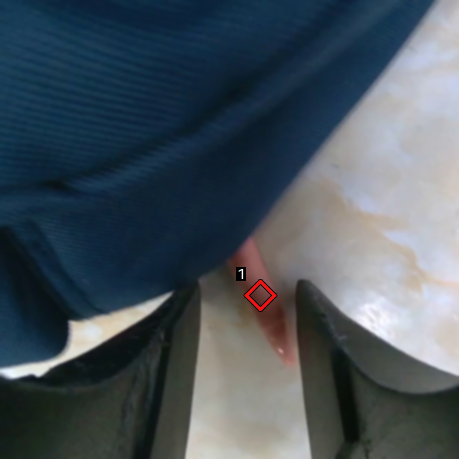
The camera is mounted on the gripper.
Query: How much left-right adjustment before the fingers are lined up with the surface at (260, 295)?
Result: It's 0.4 cm to the right.
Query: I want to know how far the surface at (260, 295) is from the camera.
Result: It's roughly 15.1 cm from the lens.
